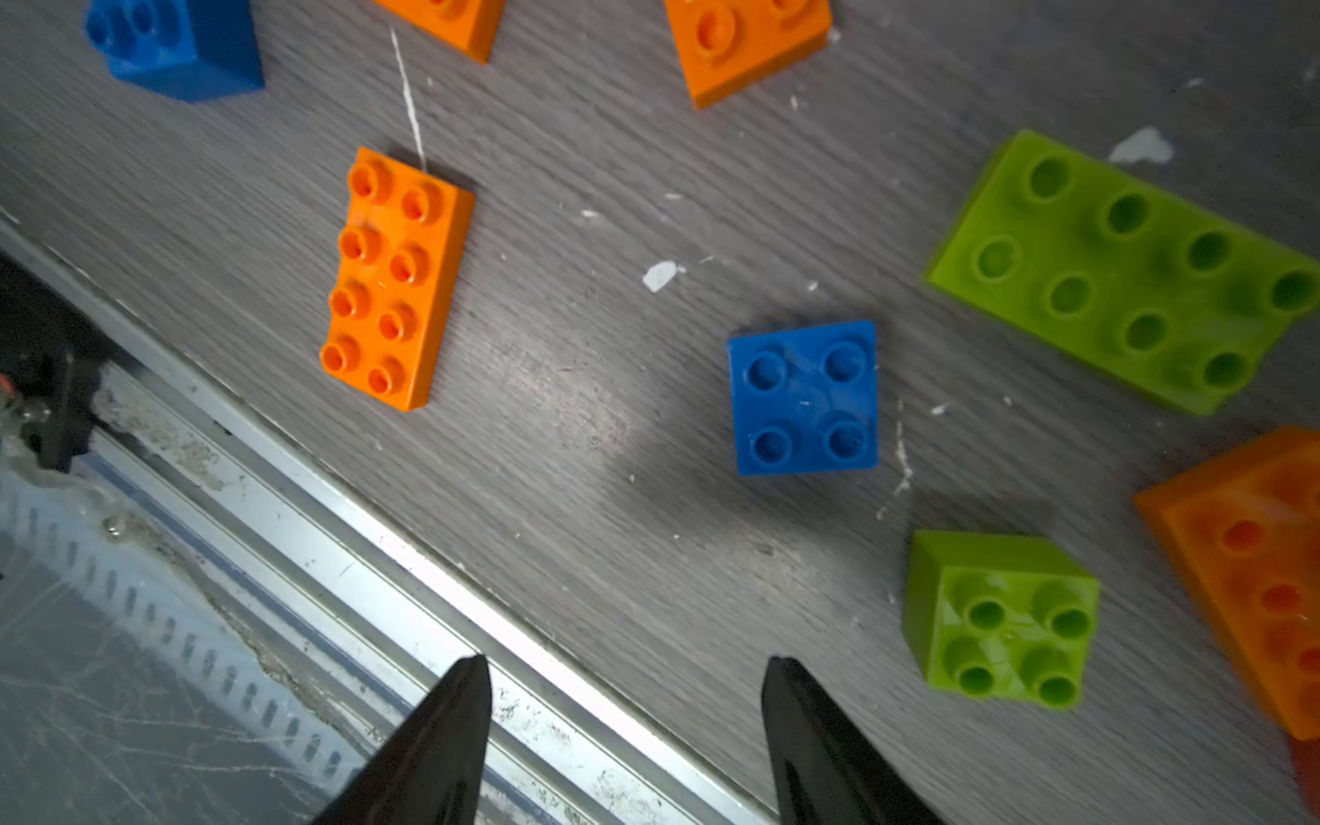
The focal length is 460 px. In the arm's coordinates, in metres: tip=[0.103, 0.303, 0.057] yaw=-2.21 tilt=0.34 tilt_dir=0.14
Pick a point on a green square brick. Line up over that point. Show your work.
Green square brick: pixel (1004, 614)
Where the gripper would land: (682, 558)
Error right in the picture: about 0.074 m
Error up in the picture: about 0.010 m (measured parallel to the ground, though from here the point appears below the landing spot)
Picture right, in the arm's axes = (cos(yaw), sin(yaw)) = (cos(-2.21), sin(-2.21)) = (-0.597, -0.803)
Picture up, in the arm's axes = (-sin(yaw), cos(yaw)) = (0.803, -0.597)
Move = error right * picture right + error up * picture up = 0.074 * (-0.597, -0.803) + 0.010 * (0.803, -0.597) = (-0.036, -0.065) m
Goal = tip + move = (0.103, 0.303) + (-0.036, -0.065) = (0.067, 0.238) m
Distance to move = sqrt((-0.036)^2 + (-0.065)^2) = 0.074 m
Lined up before the move (within 0.02 m)? 0.074 >= 0.02, so no
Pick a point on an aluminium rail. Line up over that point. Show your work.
Aluminium rail: pixel (399, 543)
Where the gripper would land: (682, 558)
Error right in the picture: about -0.100 m
Error up in the picture: about -0.007 m (measured parallel to the ground, though from here the point appears above the landing spot)
Picture right, in the arm's axes = (cos(yaw), sin(yaw)) = (cos(-2.21), sin(-2.21)) = (-0.597, -0.803)
Picture up, in the arm's axes = (-sin(yaw), cos(yaw)) = (0.803, -0.597)
Move = error right * picture right + error up * picture up = -0.100 * (-0.597, -0.803) + (-0.007) * (0.803, -0.597) = (0.054, 0.084) m
Goal = tip + move = (0.103, 0.303) + (0.054, 0.084) = (0.157, 0.387) m
Distance to move = sqrt(0.054^2 + 0.084^2) = 0.100 m
Lined up before the move (within 0.02 m)? 0.100 >= 0.02, so no
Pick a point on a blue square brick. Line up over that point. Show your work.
Blue square brick: pixel (802, 397)
Where the gripper would land: (682, 558)
Error right in the picture: about 0.029 m
Error up in the picture: about 0.051 m
Picture right, in the arm's axes = (cos(yaw), sin(yaw)) = (cos(-2.21), sin(-2.21)) = (-0.597, -0.803)
Picture up, in the arm's axes = (-sin(yaw), cos(yaw)) = (0.803, -0.597)
Move = error right * picture right + error up * picture up = 0.029 * (-0.597, -0.803) + 0.051 * (0.803, -0.597) = (0.024, -0.054) m
Goal = tip + move = (0.103, 0.303) + (0.024, -0.054) = (0.127, 0.249) m
Distance to move = sqrt(0.024^2 + (-0.054)^2) = 0.059 m
Lined up before the move (within 0.02 m)? 0.059 >= 0.02, so no
